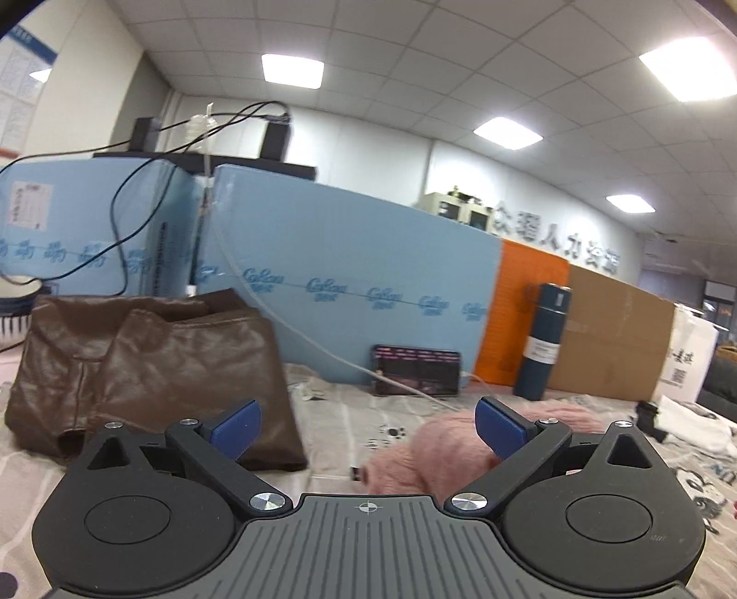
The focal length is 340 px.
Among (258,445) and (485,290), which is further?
(485,290)

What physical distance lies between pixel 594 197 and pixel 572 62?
3.105m

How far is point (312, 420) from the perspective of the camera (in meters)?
0.348

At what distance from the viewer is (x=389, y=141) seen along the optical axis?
3857 mm

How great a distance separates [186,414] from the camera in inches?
8.63

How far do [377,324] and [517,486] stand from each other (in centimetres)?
42.8

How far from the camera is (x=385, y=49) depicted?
6.978 ft

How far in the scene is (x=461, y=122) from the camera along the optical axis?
3260 mm

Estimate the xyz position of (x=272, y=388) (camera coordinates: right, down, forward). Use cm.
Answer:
(-8.7, 6.4, 29.2)

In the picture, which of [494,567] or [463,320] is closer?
[494,567]

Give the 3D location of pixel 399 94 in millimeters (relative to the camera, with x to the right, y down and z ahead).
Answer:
(285, -2225, 2929)

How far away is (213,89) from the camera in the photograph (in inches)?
122.05

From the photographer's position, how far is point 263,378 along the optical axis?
295 millimetres

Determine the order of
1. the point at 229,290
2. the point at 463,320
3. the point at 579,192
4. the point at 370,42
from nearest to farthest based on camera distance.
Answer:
the point at 229,290 → the point at 463,320 → the point at 370,42 → the point at 579,192

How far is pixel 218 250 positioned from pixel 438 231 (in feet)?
1.027

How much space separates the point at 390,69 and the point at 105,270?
9.909ft

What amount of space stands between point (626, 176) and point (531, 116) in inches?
60.32

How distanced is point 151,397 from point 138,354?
55 millimetres

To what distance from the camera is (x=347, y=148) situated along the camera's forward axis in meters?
3.775

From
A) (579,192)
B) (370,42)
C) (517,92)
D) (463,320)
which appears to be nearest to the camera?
(463,320)

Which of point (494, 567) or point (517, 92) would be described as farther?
point (517, 92)

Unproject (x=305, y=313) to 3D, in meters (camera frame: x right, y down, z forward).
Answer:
(-0.085, -0.005, 0.446)

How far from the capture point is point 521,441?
0.319 feet
